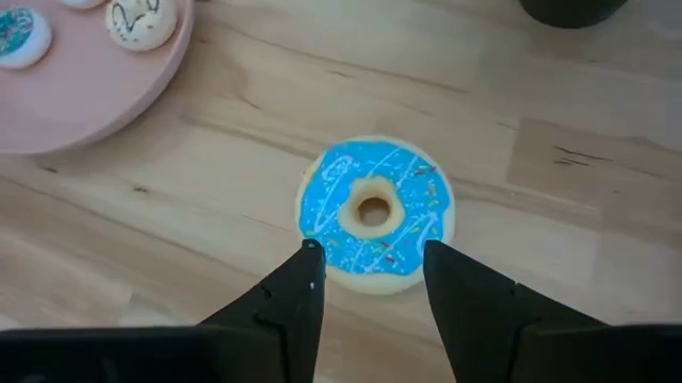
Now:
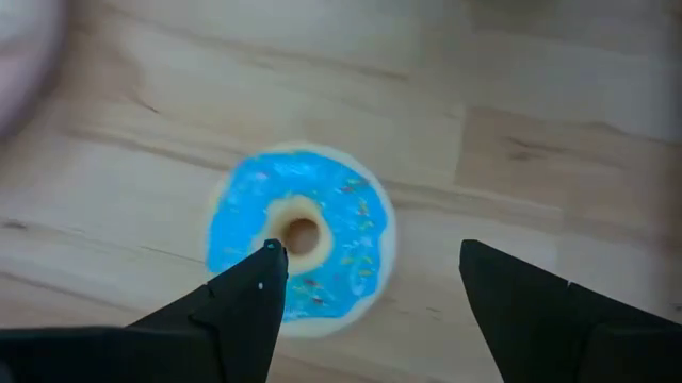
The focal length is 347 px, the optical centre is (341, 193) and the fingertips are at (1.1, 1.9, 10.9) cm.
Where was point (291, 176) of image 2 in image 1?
[373, 160]
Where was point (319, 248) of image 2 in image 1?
[390, 219]
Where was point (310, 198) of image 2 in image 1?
[387, 178]
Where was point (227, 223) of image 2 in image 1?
[319, 194]
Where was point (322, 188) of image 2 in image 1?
[398, 171]
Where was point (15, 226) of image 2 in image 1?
[141, 190]
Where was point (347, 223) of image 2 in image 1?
[417, 200]
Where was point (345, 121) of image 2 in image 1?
[415, 124]
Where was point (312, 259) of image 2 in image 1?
[385, 227]
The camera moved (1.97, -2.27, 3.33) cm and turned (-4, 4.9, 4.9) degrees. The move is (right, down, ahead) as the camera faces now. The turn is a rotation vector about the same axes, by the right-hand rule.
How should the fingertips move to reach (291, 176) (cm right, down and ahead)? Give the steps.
Same point in image 1: (373, 160)
Lens distortion: small
Corrected for the turn = (373, 160) rotated by (4, -4.9, -4.9) degrees = (339, 134)
Shift in x = 339 - 291 = 48 px
Pixels from centre = 339 - 341 = -2 px
Depth = (focal length · move right - pixels from centre · move ahead) / shift = (347 · 1.97 - (-2) · 3.33) / 48 = (683.59 - (-6.66)) / 48 = 690.25 / 48 = 14.4 cm
Right of the camera = (x - centre x) · depth / focal length = (291 - 341) · 14.4 / 347 = -2.1 cm
Down from the camera = (y - centre y) · depth / focal length = (176 - 193) · 14.4 / 347 = -0.7 cm
From the fingertips = (right, down, depth) - fingertips = (-2.1, -0.7, 14.4) - (1.1, 1.9, 10.9) = (-3.2, -2.6, 3.5) cm
Would the fingertips close on that exact spot? no
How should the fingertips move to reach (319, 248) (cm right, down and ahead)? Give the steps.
Same point in image 1: (390, 219)
Lens distortion: small
Corrected for the turn = (390, 219) rotated by (4, -4.9, -4.9) degrees = (361, 192)
Shift in y = 192 - 248 = -56 px
Pixels from centre = 192 - 193 = -1 px
Depth = (focal length · move down - pixels from centre · move ahead) / shift = (347 · (-2.27) - (-1) · 3.33) / (-56) = (-787.69 - (-3.33)) / (-56) = -784.36 / (-56) = 14.0 cm
Right of the camera = (x - centre x) · depth / focal length = (319 - 341) · 14.0 / 347 = -0.9 cm
Down from the camera = (y - centre y) · depth / focal length = (248 - 193) · 14.0 / 347 = 2.2 cm
From the fingertips = (right, down, depth) - fingertips = (-0.9, 2.2, 14.0) - (1.1, 1.9, 10.9) = (-2.0, 0.3, 3.1) cm
Would the fingertips close on that exact spot? no
